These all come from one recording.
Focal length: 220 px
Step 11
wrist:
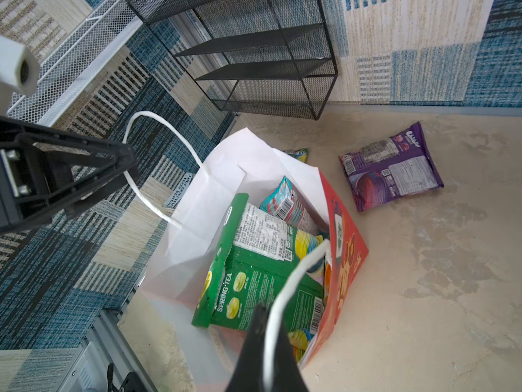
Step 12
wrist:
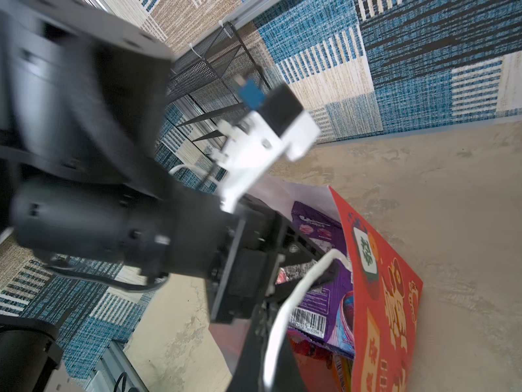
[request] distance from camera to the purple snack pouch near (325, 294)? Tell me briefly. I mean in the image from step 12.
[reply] About 22.4 cm from the camera.
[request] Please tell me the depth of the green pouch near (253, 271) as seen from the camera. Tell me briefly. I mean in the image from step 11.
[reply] Depth: 23.7 cm.
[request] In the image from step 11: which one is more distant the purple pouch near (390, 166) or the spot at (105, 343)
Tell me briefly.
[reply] The spot at (105, 343), I'd say.
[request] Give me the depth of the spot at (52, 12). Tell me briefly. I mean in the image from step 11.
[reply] Close to 43.5 cm.
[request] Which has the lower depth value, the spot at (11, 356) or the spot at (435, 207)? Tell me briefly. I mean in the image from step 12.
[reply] The spot at (11, 356).
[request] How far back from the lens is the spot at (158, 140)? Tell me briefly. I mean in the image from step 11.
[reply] 64.3 cm from the camera.
